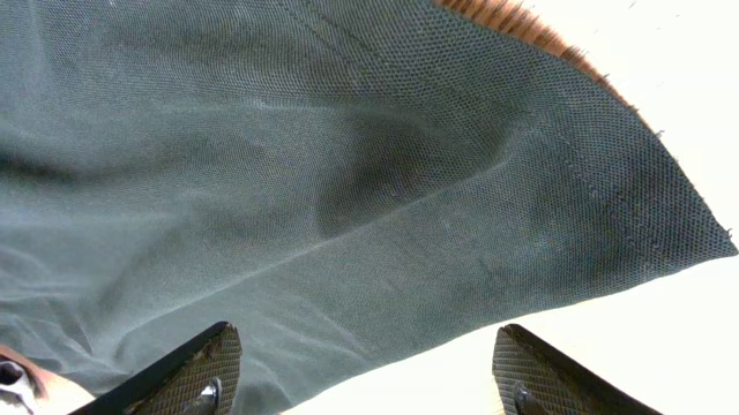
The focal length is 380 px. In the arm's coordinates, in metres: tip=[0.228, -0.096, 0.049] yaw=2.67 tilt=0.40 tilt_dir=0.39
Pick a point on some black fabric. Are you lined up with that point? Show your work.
Black fabric: at (325, 172)
Where the gripper would land: (407, 205)
Offset right in the image ≈ -0.032 m
Offset up in the image ≈ 0.006 m
Image right, in the arm's axes = (cos(yaw), sin(yaw)) = (cos(2.67), sin(2.67)) = (-0.891, 0.454)
Image up, in the arm's axes = (-sin(yaw), cos(yaw)) = (-0.454, -0.891)
Move = offset right × image right + offset up × image up = -0.032 × (-0.891, 0.454) + 0.006 × (-0.454, -0.891) = (0.026, -0.020) m
New position = tip + move = (0.228, -0.096) + (0.026, -0.020) = (0.254, -0.116) m
Distance to move = √(0.026² + (-0.020)²) = 0.033 m
Lined up (within 0.02 m)? 0.033 ≥ 0.02, so no
